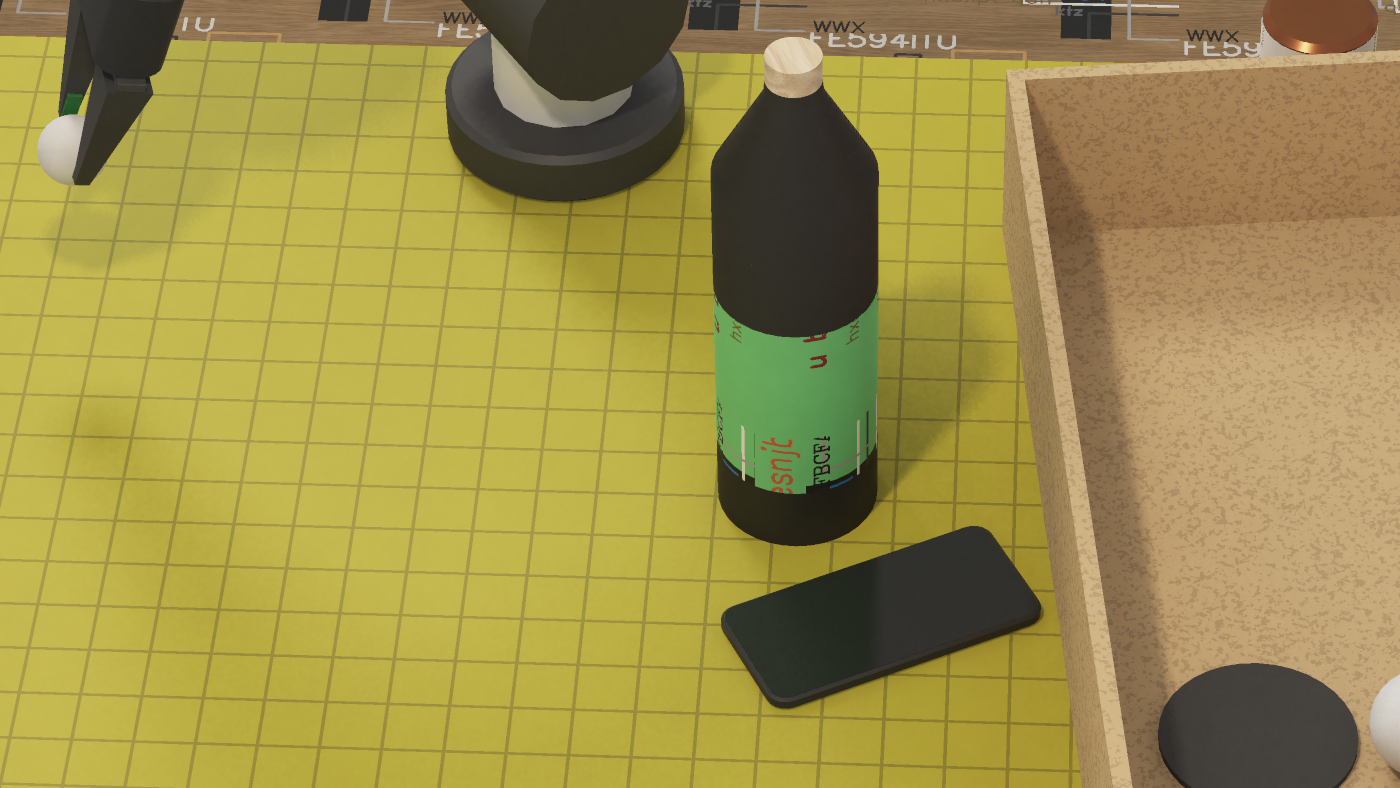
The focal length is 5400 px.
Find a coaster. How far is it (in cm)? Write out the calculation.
Position in the image: (1257, 730)
Edges: (1159, 725), (1355, 725)
Size in the image = 1355 - 1159 = 196 px
Physical size: about 10.3 cm
Depth = focal length * physical size / size in the image = 5400 * 10.3 / 196 = 283.8 cm
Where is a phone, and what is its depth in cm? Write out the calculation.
Position in the image: (880, 616)
Edges: (743, 663), (1016, 569)
Size in the image = sqrt((1016 - 743)^2 + (663 - 569)^2) = 289 px
Physical size: about 16.2 cm
Depth = focal length * physical size / size in the image = 5400 * 16.2 / 289 = 302.7 cm
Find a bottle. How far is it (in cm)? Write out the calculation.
Position in the image: (795, 309)
Edges: (713, 291), (877, 291)
Size in the image = 877 - 713 = 164 px
Physical size: about 8.7 cm
Depth = focal length * physical size / size in the image = 5400 * 8.7 / 164 = 286.5 cm
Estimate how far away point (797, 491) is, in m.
2.917
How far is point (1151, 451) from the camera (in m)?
2.990
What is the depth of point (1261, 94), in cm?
306.1
